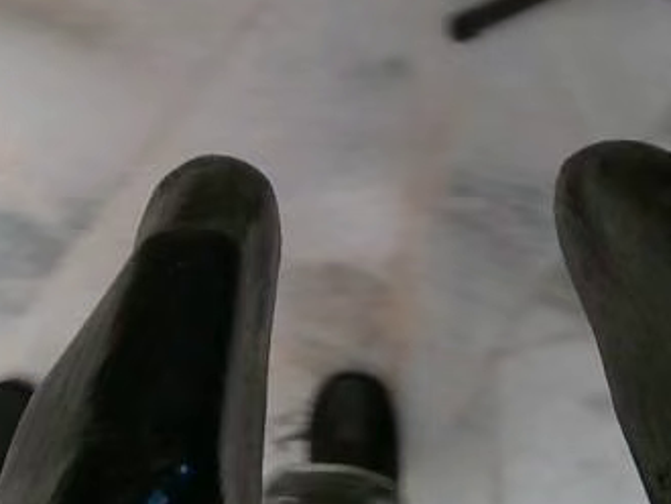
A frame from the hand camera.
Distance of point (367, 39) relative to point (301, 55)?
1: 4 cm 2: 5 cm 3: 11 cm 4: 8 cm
2: 5 cm
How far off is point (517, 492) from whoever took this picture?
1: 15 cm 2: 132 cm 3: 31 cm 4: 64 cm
4: 64 cm
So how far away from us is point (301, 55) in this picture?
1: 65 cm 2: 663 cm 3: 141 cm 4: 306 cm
1: 65 cm
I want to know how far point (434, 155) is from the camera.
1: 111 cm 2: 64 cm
2: 64 cm
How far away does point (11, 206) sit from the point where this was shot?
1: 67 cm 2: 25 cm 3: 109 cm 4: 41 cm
1: 67 cm
